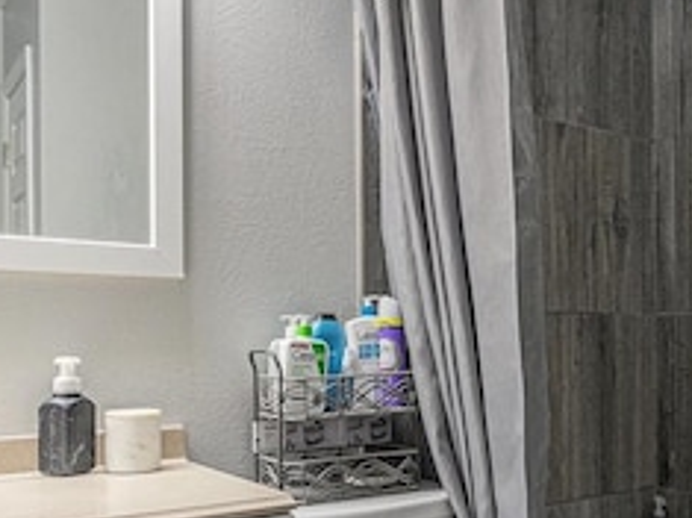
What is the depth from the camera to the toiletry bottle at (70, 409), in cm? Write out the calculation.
Edge pixels: (68, 355), (67, 477)
Real size across the view ≈ 20.6 cm
Size in the image = √((68 − 67)² + (477 − 355)²) = 122 px
Focal length ≈ 820 px
Depth = focal length × real size / size in the image = 820 × 20.6 / 122 = 138.5 cm
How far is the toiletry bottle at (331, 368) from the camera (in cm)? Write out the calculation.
Edge pixels: (323, 313), (340, 408)
Real size across the view ≈ 19.7 cm
Size in the image = √((340 − 323)² + (408 − 313)²) = 97 px
Depth = focal length × real size / size in the image = 820 × 19.7 / 97 = 166.5 cm
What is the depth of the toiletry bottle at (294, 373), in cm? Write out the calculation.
Edge pixels: (294, 315), (304, 419)
Real size across the view ≈ 20.2 cm
Size in the image = √((304 − 294)² + (419 − 315)²) = 104 px
Depth = focal length × real size / size in the image = 820 × 20.2 / 104 = 159.3 cm
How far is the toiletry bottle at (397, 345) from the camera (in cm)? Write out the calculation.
Edge pixels: (387, 295), (399, 407)
Real size across the view ≈ 23.3 cm
Size in the image = √((399 − 387)² + (407 − 295)²) = 113 px
Depth = focal length × real size / size in the image = 820 × 23.3 / 113 = 169.1 cm
